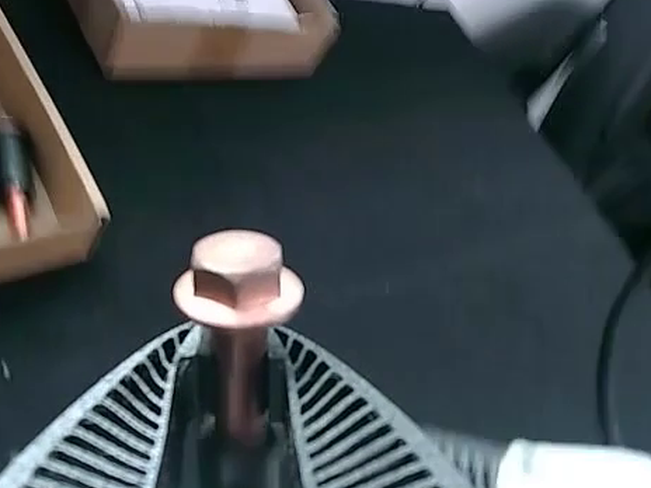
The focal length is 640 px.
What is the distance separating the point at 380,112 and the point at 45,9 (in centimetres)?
27.9

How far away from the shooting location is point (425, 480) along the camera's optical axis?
0.284ft

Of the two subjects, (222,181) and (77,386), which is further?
(222,181)

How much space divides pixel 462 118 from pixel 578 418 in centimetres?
30.0

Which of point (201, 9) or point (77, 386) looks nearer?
point (77, 386)

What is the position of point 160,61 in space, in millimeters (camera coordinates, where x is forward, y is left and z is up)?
(424, 111, 123)

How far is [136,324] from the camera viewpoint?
325 millimetres

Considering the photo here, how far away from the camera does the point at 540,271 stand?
561 millimetres

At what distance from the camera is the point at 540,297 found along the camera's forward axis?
21.23 inches

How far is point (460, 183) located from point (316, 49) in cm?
17.2

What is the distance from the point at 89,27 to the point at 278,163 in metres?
0.15

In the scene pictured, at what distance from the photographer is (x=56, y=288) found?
0.31 metres

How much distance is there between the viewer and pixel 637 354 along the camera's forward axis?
1.865 feet

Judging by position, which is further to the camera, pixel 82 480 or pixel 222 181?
pixel 222 181

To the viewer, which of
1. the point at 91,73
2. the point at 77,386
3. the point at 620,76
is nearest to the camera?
the point at 77,386

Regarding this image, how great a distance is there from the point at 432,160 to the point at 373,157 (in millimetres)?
70

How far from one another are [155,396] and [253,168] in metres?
0.34

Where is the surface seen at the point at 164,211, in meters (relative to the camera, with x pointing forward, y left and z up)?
(0.376, 0.096, 0.020)

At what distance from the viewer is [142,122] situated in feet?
1.32

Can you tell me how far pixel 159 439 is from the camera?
0.09 meters

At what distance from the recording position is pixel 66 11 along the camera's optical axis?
421 millimetres

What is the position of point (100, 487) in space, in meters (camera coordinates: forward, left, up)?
(0.084, 0.030, -0.033)

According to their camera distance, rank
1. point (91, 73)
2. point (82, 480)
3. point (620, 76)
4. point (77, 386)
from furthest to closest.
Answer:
1. point (620, 76)
2. point (91, 73)
3. point (77, 386)
4. point (82, 480)
